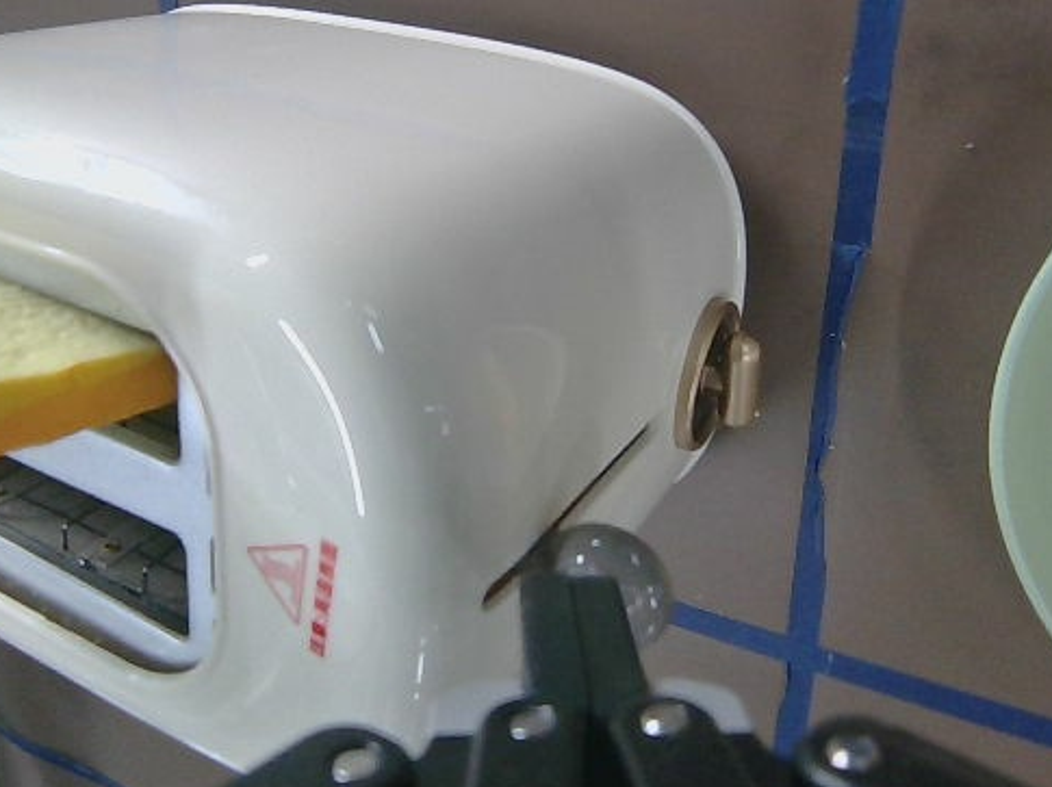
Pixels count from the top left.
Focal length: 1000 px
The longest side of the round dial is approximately 3.6 centimeters.
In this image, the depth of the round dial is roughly 25.0 centimeters.
